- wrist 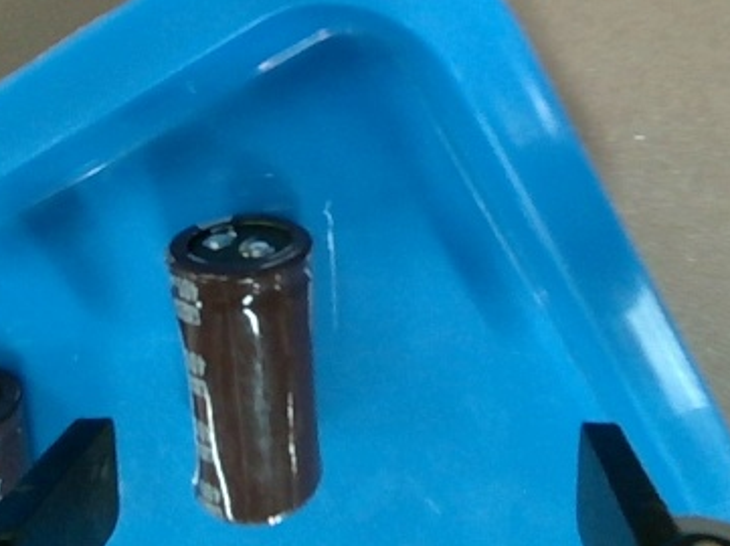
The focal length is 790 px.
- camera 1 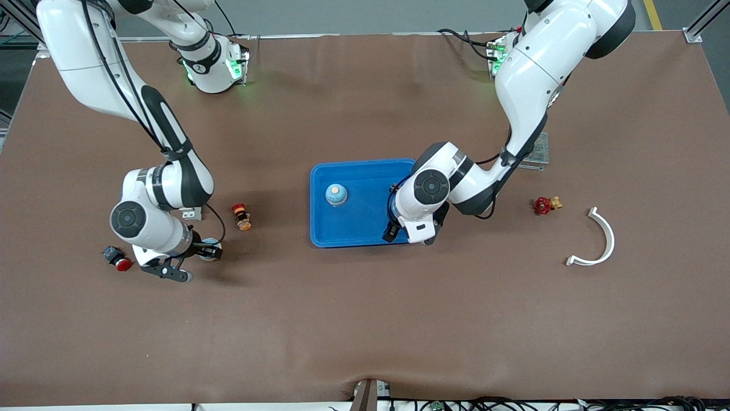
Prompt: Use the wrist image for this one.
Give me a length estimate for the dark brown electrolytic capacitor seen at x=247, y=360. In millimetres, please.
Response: About 67 mm.

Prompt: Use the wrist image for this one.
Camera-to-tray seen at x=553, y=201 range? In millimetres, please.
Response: Maybe 138 mm.

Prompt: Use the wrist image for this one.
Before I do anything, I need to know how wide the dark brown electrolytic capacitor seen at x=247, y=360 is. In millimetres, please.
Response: Something like 26 mm.

